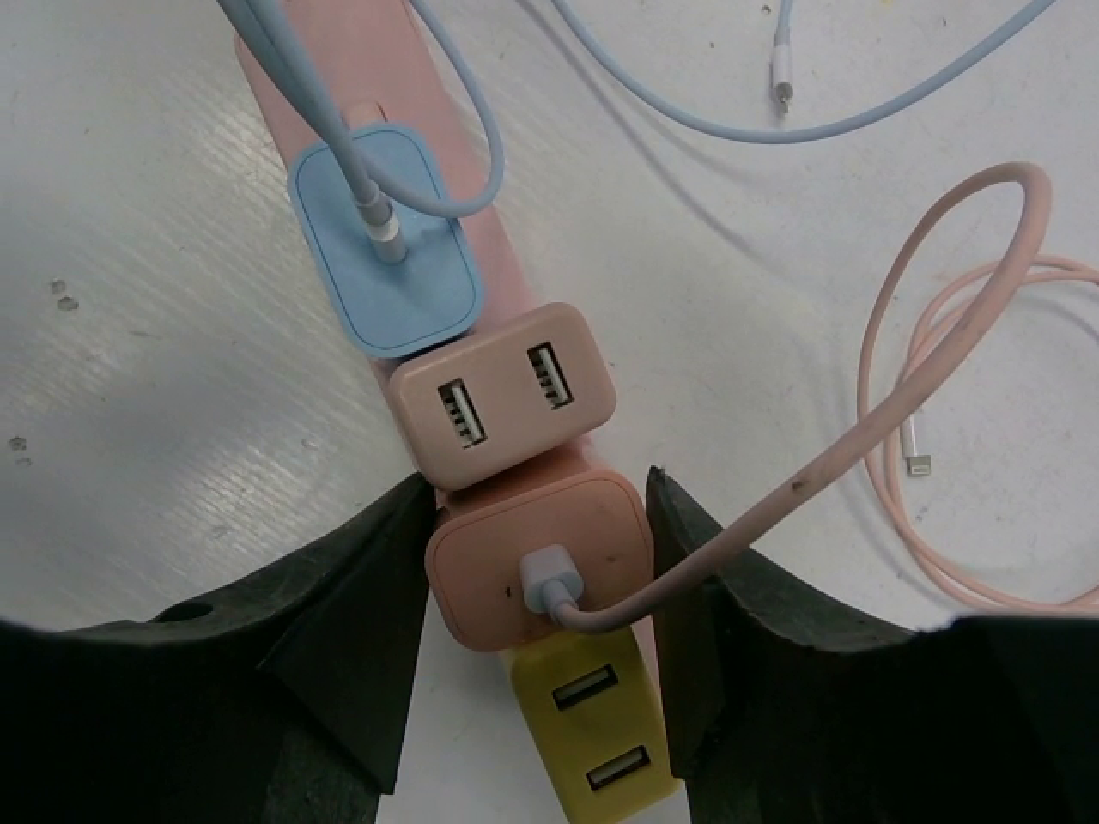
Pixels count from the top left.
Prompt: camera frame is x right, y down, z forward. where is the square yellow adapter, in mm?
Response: 3, 53, 128

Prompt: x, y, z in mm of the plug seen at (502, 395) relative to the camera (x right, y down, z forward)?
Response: -11, -2, 126

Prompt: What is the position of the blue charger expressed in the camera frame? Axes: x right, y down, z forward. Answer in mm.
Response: -29, -19, 125

